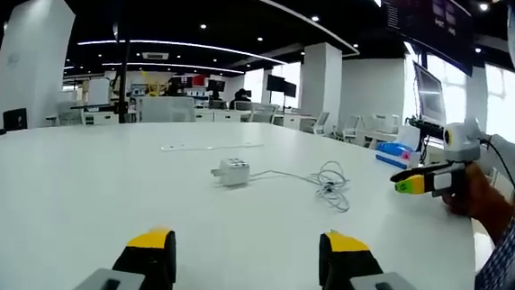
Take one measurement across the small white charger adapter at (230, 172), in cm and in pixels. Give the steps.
Real span ≈ 5.6 cm
Opposite edges: (212, 172), (248, 172)
Span in the image = 248 - 212 = 36 px
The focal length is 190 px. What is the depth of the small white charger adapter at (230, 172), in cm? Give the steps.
Depth = focal length * real span / span in the image = 190 * 5.6 / 36 = 29.6 cm
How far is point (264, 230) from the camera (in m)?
0.18
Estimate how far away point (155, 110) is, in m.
1.41
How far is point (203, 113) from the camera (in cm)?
250.2
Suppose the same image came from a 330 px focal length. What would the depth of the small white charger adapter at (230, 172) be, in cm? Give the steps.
Depth = focal length * real span / span in the image = 330 * 5.6 / 36 = 51.3 cm
